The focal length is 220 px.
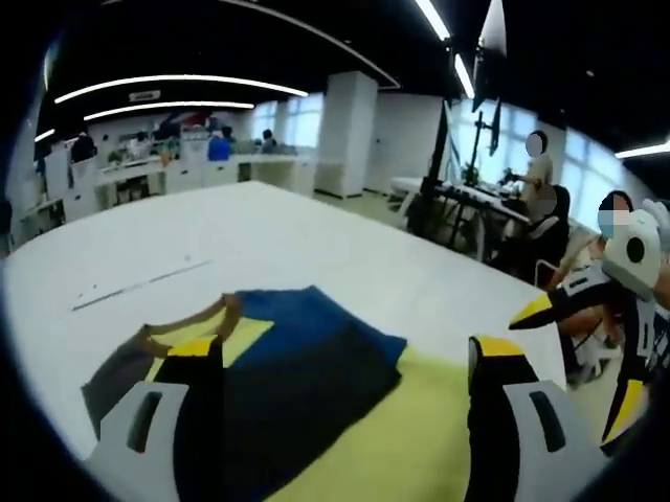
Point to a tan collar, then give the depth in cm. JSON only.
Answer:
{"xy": [231, 305], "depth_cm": 23.4}

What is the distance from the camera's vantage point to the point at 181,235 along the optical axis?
0.38 m

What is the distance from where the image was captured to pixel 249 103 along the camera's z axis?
15.973 ft

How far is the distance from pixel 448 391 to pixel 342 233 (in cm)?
39.5

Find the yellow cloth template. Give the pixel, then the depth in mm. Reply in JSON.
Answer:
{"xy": [419, 429], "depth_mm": 132}

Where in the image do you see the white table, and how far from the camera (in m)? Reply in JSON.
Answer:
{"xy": [315, 242], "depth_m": 0.445}

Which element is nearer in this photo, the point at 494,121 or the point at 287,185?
the point at 494,121

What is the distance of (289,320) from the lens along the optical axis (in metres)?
0.23

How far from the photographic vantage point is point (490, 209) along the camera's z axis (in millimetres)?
494

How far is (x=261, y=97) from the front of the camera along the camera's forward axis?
4.92m

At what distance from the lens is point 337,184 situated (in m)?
4.05

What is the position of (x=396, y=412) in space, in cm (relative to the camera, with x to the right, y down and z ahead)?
(4.5, 14.4, 14.9)

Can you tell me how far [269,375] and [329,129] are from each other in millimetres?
4544

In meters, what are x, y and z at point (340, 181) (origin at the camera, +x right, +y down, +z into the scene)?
(-0.067, -1.205, 4.005)

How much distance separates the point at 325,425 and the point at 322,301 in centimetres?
15.8

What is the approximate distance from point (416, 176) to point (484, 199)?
408.8 centimetres

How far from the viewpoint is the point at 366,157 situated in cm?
430.7

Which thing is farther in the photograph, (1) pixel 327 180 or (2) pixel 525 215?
(1) pixel 327 180

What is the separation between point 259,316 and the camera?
0.23m

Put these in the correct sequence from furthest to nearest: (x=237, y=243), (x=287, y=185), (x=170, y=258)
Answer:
1. (x=287, y=185)
2. (x=237, y=243)
3. (x=170, y=258)
